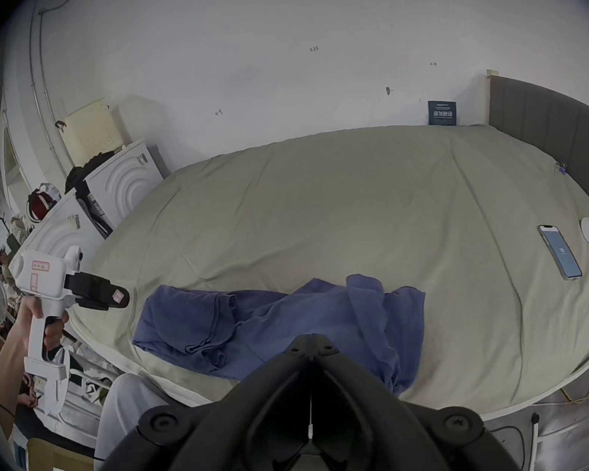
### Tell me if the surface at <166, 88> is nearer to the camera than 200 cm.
yes

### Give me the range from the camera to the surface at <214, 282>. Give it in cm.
38.7 cm, roughly.

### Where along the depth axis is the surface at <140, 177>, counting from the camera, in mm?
1179 mm, roughly.

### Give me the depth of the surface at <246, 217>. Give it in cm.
The depth is 53.0 cm.

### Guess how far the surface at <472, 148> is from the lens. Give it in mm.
Estimated at 532 mm.

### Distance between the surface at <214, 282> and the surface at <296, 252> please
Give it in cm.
Around 16.9 cm, point to point.

